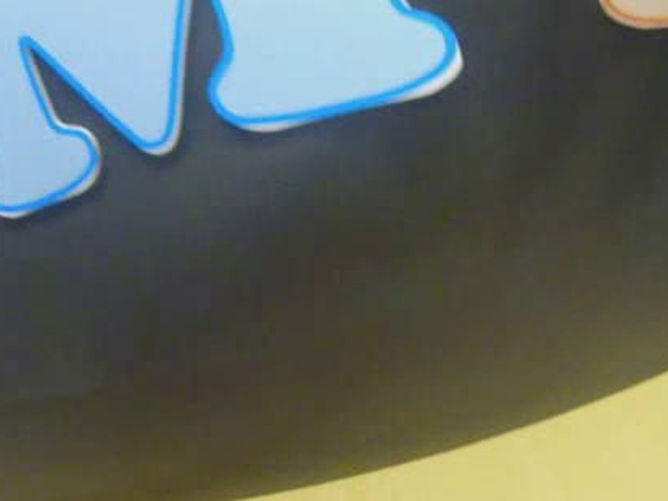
closer: point (x=197, y=58) or point (x=469, y=197):
Point (x=197, y=58).
camera proximity point (x=406, y=82) vs point (x=219, y=424):
Point (x=406, y=82).
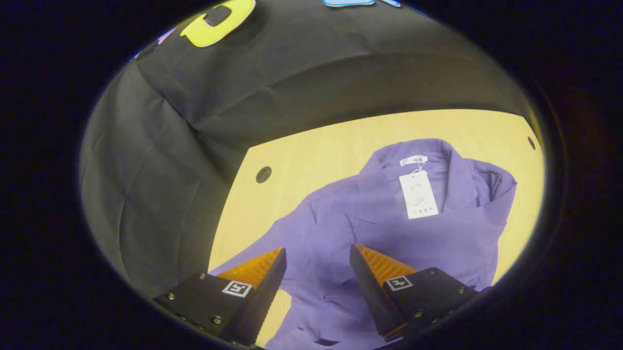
closer: the light wooden table located at (x=316, y=156) or the purple garment located at (x=390, y=228):
The purple garment.
camera proximity point (x=313, y=109) vs the white tag located at (x=417, y=195):
The white tag located at (x=417, y=195).
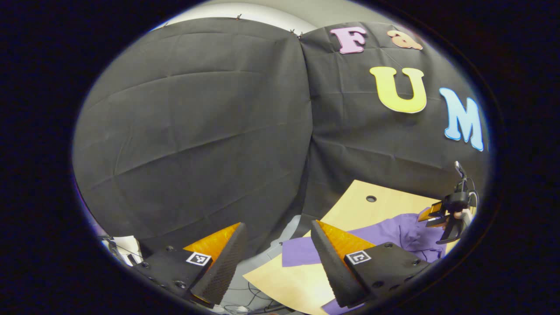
closer: the garment located at (x=301, y=252) or the table located at (x=385, y=204):
The garment.
camera proximity point (x=281, y=200) vs point (x=236, y=208):
Point (x=236, y=208).
